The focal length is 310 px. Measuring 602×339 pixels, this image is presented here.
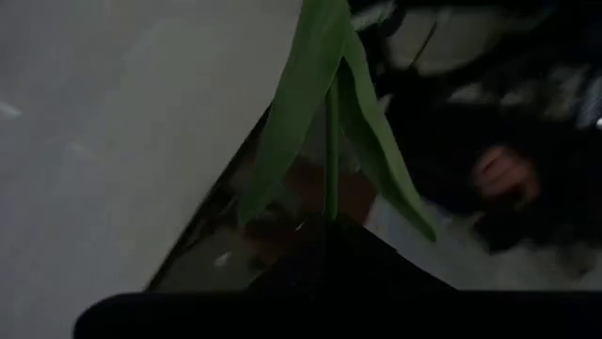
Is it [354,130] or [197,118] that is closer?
[354,130]

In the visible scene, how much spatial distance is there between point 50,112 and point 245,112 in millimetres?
238

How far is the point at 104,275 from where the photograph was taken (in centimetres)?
40.2

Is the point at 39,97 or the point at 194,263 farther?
the point at 194,263

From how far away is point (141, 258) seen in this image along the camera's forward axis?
0.434 m

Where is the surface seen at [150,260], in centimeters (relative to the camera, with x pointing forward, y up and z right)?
(44.5, -12.9, -22.4)

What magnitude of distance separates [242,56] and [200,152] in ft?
0.491

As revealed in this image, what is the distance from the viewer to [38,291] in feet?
1.145

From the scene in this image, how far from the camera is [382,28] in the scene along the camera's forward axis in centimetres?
64.1

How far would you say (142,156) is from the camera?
0.385m

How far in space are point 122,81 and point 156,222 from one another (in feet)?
0.650

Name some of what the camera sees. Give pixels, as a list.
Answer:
- green-stemmed flower [331,141]

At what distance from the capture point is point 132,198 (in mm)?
394

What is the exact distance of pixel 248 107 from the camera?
1.557ft

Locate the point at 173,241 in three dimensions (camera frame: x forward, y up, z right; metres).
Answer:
(0.463, -0.105, -0.198)

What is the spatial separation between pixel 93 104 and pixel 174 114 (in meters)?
0.090

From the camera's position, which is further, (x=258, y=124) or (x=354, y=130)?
(x=258, y=124)

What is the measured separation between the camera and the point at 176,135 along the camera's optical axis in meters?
0.404
